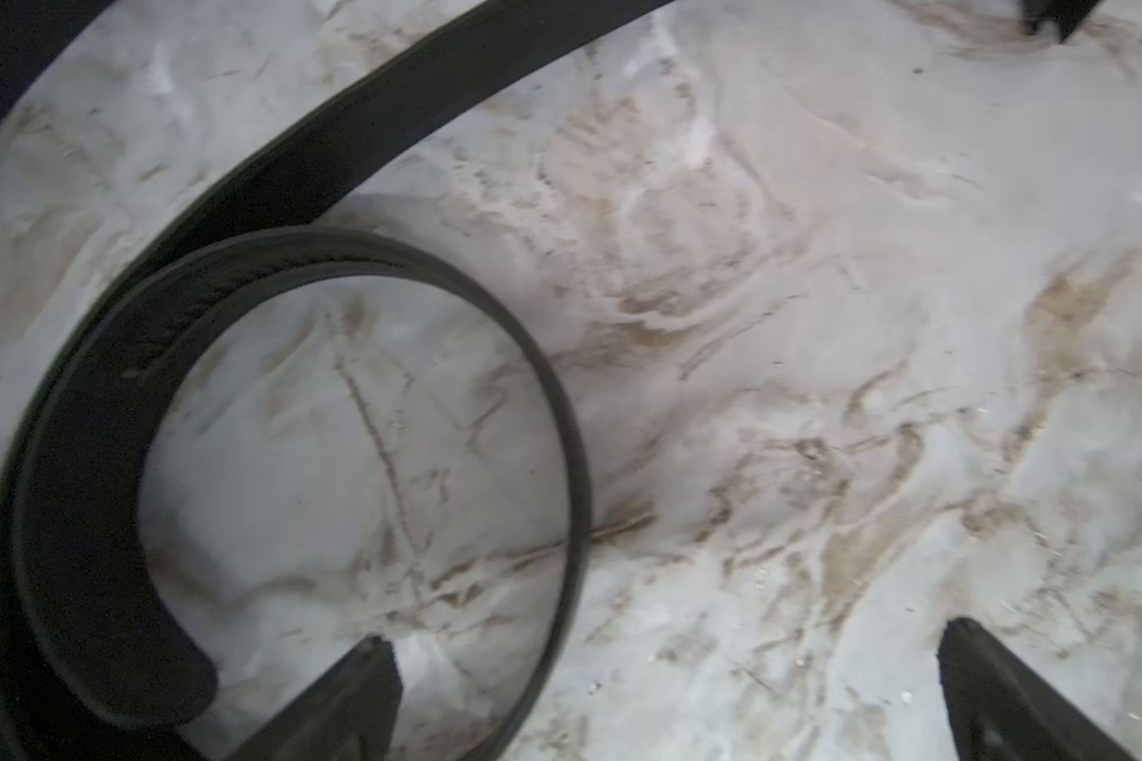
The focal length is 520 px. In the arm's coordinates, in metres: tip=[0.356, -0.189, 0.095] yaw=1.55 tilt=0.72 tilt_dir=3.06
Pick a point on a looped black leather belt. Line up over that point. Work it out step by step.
Looped black leather belt: at (95, 666)
Going straight down, the gripper lands at: (639, 588)
Offset right in the picture: about -0.147 m
Offset up in the picture: about -0.013 m
Picture right, in the arm's axes = (cos(yaw), sin(yaw)) = (cos(1.55), sin(1.55)) = (0.021, 1.000)
Picture up, in the arm's axes = (-sin(yaw), cos(yaw)) = (-1.000, 0.021)
Move = offset right * picture right + offset up * picture up = -0.147 * (0.021, 1.000) + (-0.013) * (-1.000, 0.021) = (0.010, -0.147) m
New position = tip + move = (0.356, -0.189) + (0.010, -0.147) = (0.366, -0.336) m
Length of the move = sqrt(0.010^2 + (-0.147)^2) = 0.147 m
Lined up before moving (within 0.02 m)? 0.147 >= 0.02, so no
